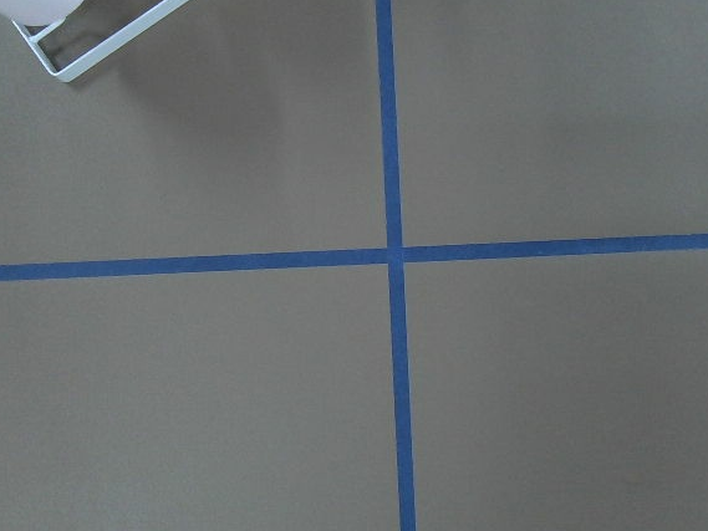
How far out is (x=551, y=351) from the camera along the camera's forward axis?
1.210 feet

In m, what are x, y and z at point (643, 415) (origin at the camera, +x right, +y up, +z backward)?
(0.186, -0.097, -0.368)

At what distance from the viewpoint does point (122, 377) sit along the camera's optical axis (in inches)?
14.73

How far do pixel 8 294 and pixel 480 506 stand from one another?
33.1cm

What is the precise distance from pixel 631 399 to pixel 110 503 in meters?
0.340

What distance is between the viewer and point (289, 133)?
371mm

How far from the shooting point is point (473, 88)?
0.369 meters

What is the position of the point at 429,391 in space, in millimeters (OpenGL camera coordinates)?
(49, -80, -370)

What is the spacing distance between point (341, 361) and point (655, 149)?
0.243 metres

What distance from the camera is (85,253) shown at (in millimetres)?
374

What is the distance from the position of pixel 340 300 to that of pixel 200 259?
0.305 feet

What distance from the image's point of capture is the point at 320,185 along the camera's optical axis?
371 millimetres

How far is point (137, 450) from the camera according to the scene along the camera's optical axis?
0.374m

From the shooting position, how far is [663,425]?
0.368m

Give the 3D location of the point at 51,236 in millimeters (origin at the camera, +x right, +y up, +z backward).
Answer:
(-193, 18, -375)

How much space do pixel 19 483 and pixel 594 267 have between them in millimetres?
393

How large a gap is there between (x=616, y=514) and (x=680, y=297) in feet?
0.475

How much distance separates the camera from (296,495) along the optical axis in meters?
0.372
